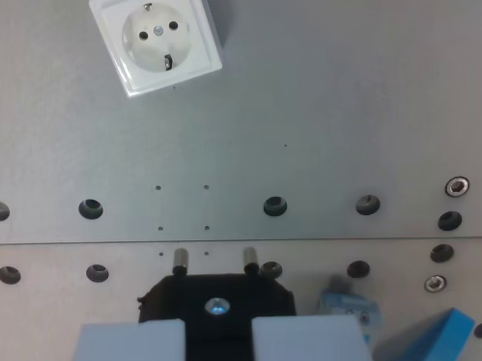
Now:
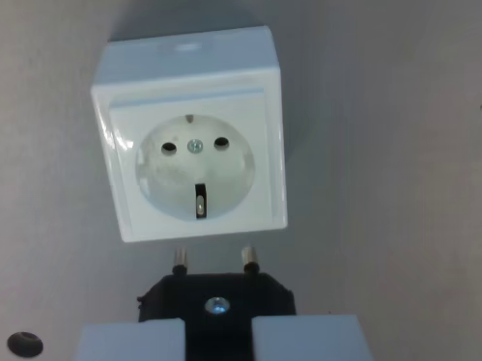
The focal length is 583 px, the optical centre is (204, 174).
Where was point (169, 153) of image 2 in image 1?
[144, 39]
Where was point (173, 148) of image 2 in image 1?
[146, 36]
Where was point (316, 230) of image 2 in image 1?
[259, 86]
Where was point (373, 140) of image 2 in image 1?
[277, 15]
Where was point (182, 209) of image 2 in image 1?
[157, 68]
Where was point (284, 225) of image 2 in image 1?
[220, 67]
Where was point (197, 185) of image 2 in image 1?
[165, 56]
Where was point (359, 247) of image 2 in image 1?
[291, 93]
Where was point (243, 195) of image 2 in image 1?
[190, 51]
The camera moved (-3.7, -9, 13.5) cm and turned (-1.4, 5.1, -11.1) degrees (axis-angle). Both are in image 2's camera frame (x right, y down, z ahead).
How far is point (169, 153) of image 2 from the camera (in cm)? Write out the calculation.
Same point in image 1: (144, 39)
Lens distortion: small
Corrected for the turn = (144, 39) rotated by (1.4, -5.1, 11.1) degrees = (120, 8)
Shift in y = 8 - 153 = -145 px
Pixels from centre = 8 - 174 = -166 px
Depth = (focal length · move down - pixels from centre · move ahead) / shift = (583 · (-9) - (-166) · 13.5) / (-145) = (-5247 - (-2241)) / (-145) = -3006 / (-145) = 20.7 cm
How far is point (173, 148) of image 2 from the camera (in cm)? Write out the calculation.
Same point in image 1: (146, 36)
Lens distortion: small
Corrected for the turn = (146, 36) rotated by (1.4, -5.1, 11.1) degrees = (122, 6)
Shift in y = 6 - 148 = -142 px
Pixels from centre = 6 - 174 = -168 px
Depth = (focal length · move down - pixels from centre · move ahead) / shift = (583 · (-9) - (-168) · 13.5) / (-142) = (-5247 - (-2268)) / (-142) = -2979 / (-142) = 21.0 cm
